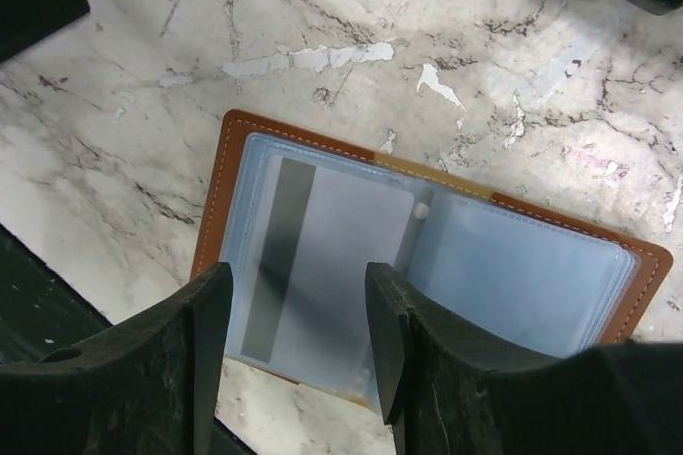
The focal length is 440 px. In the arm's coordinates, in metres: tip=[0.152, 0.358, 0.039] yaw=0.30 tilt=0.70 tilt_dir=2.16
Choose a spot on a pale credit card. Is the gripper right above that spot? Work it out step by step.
Pale credit card: at (332, 254)
Spot straight below the gripper: (314, 252)
Gap right in the picture ≈ 0.007 m
Gap up in the picture ≈ 0.000 m
Picture right, in the arm's axes = (cos(yaw), sin(yaw)) = (cos(0.30), sin(0.30)) = (0.955, 0.296)
Picture up, in the arm's axes = (-sin(yaw), cos(yaw)) = (-0.296, 0.955)
Move = gap right × picture right + gap up × picture up = 0.007 × (0.955, 0.296) + 0.000 × (-0.296, 0.955) = (0.007, 0.002) m
New position = tip + move = (0.152, 0.358) + (0.007, 0.002) = (0.159, 0.360) m
Distance to move = √(0.007² + 0.002²) = 0.007 m
Lined up (within 0.02 m)? 0.007 < 0.02, so yes
